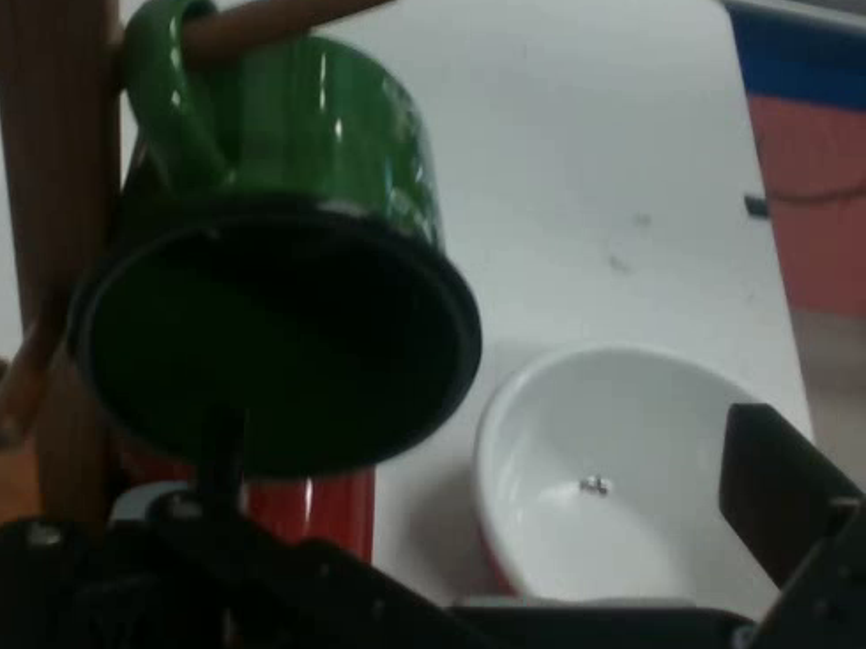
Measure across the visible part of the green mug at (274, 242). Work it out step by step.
True size ≈ 7.0 cm
Edges: (119, 212), (461, 278)
Size in the image = √((461 - 119)² + (278 - 212)²) = 348 px
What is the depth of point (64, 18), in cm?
18.8
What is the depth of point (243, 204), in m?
0.196
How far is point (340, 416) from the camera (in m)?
0.258
